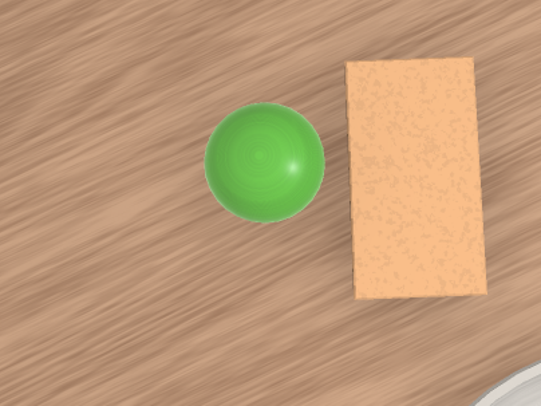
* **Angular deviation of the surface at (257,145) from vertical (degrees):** 81°
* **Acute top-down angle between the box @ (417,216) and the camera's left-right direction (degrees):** 88°
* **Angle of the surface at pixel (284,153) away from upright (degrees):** 67°
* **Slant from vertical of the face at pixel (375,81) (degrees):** 90°
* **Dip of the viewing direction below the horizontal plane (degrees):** 84°
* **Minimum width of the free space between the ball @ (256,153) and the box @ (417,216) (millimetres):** 10mm
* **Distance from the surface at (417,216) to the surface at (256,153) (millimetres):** 72mm
